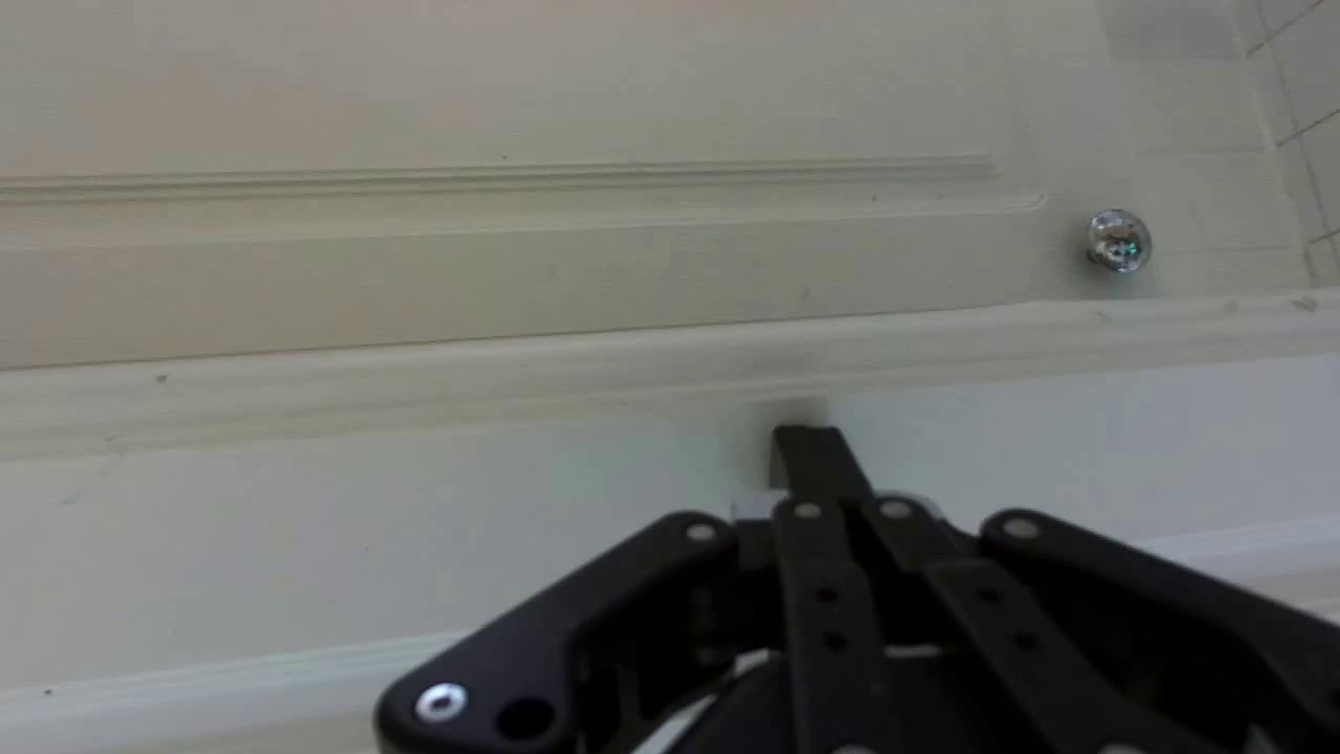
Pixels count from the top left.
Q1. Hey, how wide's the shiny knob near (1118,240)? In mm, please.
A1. Maybe 29 mm.

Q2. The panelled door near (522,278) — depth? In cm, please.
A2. Close to 31.3 cm.

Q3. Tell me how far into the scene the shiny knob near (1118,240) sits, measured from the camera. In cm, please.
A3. Close to 35.6 cm.

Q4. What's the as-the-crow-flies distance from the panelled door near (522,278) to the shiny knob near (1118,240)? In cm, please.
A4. approx 27.2 cm

